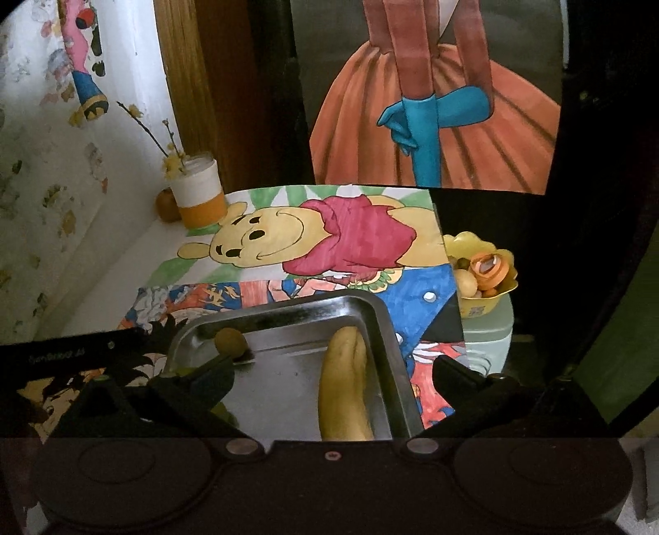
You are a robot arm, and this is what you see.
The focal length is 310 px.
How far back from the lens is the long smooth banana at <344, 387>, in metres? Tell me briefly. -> 0.19 m or so.
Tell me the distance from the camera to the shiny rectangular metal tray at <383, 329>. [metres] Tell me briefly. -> Looks like 0.24 m.
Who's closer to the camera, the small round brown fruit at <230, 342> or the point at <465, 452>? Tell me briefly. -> Going with the point at <465, 452>.
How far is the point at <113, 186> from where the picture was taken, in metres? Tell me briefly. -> Approximately 0.39 m.
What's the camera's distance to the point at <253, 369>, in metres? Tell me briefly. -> Maybe 0.24 m.
